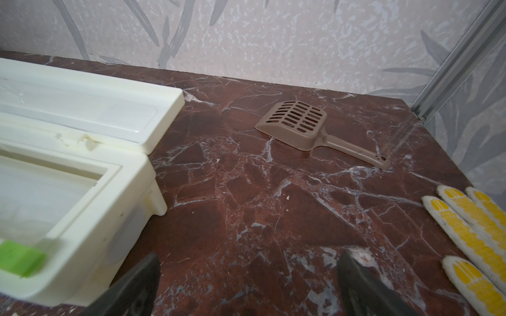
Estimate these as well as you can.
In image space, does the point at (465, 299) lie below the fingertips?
Yes
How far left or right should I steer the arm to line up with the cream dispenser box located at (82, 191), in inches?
Left by 4.6 inches
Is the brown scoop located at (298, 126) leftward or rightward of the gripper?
Right
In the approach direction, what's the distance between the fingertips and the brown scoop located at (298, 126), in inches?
Around 7.7 inches
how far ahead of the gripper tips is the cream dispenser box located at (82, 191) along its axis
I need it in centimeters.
Around 3.8 centimeters
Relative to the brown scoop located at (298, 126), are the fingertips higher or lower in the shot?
Lower
